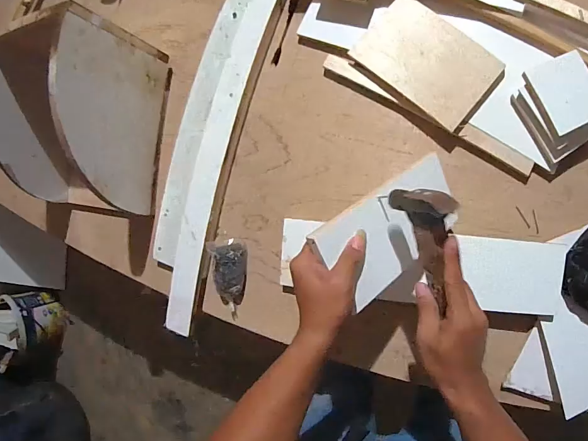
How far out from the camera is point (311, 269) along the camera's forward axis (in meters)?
0.429

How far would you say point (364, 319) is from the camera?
27.55 inches

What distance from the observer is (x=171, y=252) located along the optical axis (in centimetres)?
70.2

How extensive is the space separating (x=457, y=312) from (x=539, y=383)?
0.345 m

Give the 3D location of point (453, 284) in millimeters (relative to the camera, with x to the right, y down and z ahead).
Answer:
(162, 67, 370)

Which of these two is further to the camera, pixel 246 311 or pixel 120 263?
pixel 120 263

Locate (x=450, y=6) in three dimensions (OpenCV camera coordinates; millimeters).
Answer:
(238, -351, 519)

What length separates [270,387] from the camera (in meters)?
0.391

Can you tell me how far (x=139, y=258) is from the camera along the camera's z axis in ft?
2.498

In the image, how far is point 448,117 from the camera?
539 mm

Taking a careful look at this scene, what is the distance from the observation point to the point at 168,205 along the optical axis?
0.714 meters

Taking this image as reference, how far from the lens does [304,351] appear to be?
404 millimetres

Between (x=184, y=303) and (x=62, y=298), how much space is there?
1627 mm

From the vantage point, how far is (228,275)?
66.5 cm

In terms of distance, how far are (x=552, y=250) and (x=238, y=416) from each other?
1.604 feet

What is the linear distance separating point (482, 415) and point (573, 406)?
312 millimetres

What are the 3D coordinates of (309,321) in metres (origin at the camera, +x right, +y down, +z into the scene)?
(0.015, 0.111, 0.419)

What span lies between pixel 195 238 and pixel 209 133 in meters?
0.184

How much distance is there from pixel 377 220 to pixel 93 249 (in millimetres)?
658
